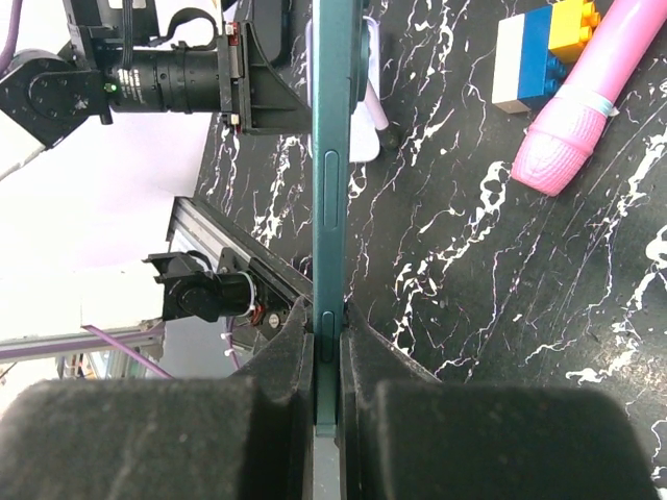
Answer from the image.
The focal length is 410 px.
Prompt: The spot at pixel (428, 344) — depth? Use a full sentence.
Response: In this image, the depth of the spot at pixel (428, 344) is roughly 389 mm.

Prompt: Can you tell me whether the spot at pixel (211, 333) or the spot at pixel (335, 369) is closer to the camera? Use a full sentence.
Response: Of the spot at pixel (211, 333) and the spot at pixel (335, 369), the one in front from the camera's view is the spot at pixel (335, 369).

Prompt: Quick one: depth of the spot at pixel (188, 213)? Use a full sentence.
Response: The range from the camera to the spot at pixel (188, 213) is 774 mm.

